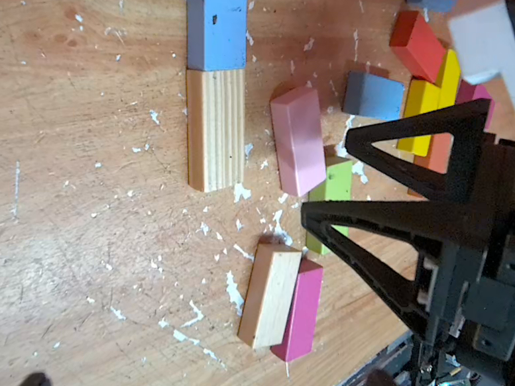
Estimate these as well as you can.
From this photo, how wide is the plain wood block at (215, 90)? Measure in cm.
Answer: 3.0
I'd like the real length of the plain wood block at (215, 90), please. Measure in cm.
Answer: 5.8
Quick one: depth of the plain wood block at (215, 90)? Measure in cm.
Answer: 22.6
